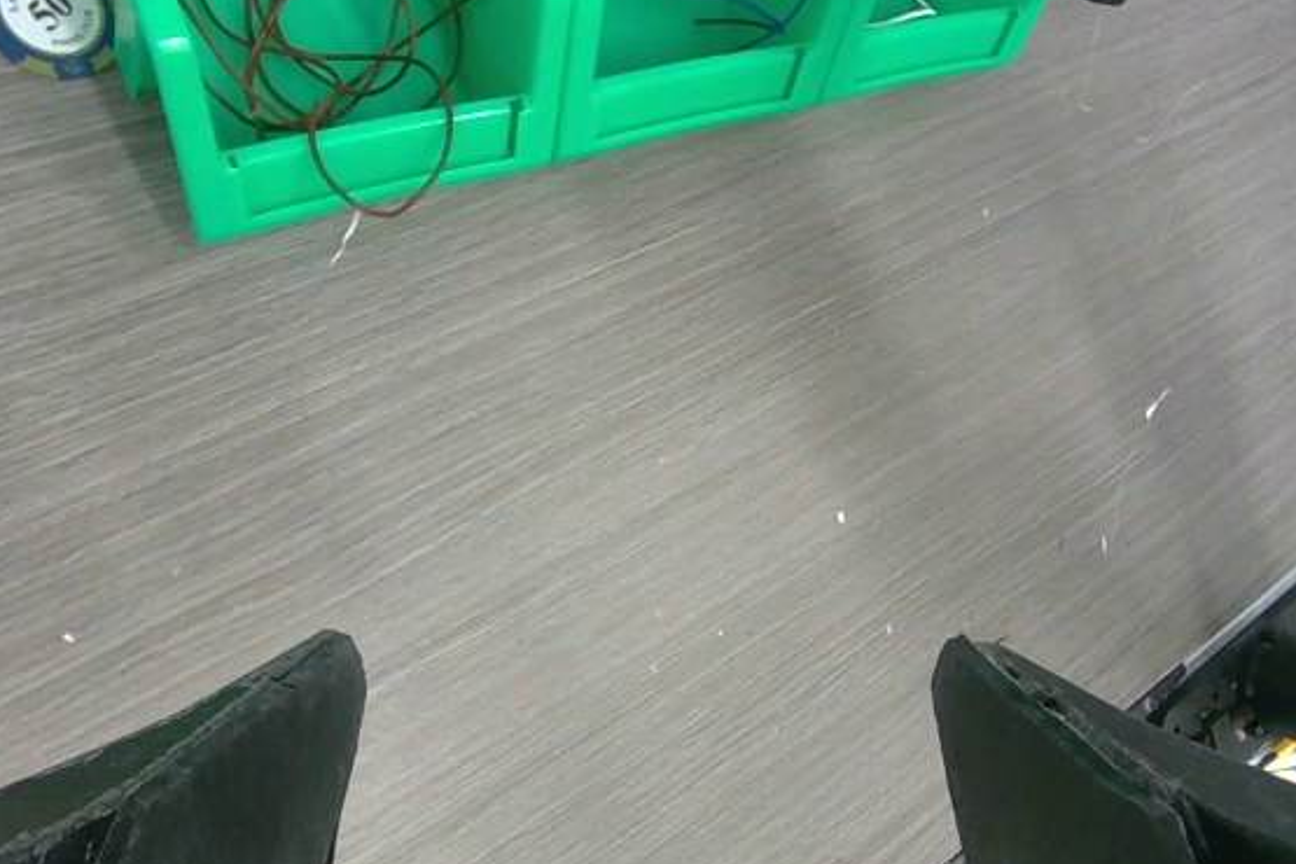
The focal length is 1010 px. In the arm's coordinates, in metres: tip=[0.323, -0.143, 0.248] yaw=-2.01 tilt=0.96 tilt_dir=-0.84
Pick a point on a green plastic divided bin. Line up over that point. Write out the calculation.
Green plastic divided bin: at (251, 183)
Where the gripper would land: (340, 564)
Error right in the picture ≈ -0.035 m
Error up in the picture ≈ 0.115 m
Picture right, in the arm's axes = (cos(yaw), sin(yaw)) = (cos(-2.01), sin(-2.01)) = (-0.425, -0.905)
Picture up, in the arm's axes = (-sin(yaw), cos(yaw)) = (0.905, -0.425)
Move = error right · picture right + error up · picture up = -0.035 · (-0.425, -0.905) + 0.115 · (0.905, -0.425) = (0.119, -0.017) m
Target = tip + move = (0.323, -0.143) + (0.119, -0.017) = (0.442, -0.160) m
Length of the move = √(0.119² + (-0.017)²) = 0.120 m
Lined up to begin with (within 0.02 m)? 0.120 ≥ 0.02, so no
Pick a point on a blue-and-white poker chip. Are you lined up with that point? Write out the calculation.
Blue-and-white poker chip: at (66, 15)
Where the gripper would land: (340, 564)
Error right in the picture ≈ -0.083 m
Error up in the picture ≈ 0.169 m
Picture right, in the arm's axes = (cos(yaw), sin(yaw)) = (cos(-2.01), sin(-2.01)) = (-0.425, -0.905)
Picture up, in the arm's axes = (-sin(yaw), cos(yaw)) = (0.905, -0.425)
Move = error right · picture right + error up · picture up = -0.083 · (-0.425, -0.905) + 0.169 · (0.905, -0.425) = (0.188, 0.003) m
Target = tip + move = (0.323, -0.143) + (0.188, 0.003) = (0.511, -0.140) m
Length of the move = √(0.188² + 0.003²) = 0.188 m
Lined up (within 0.02 m)? 0.188 ≥ 0.02, so no
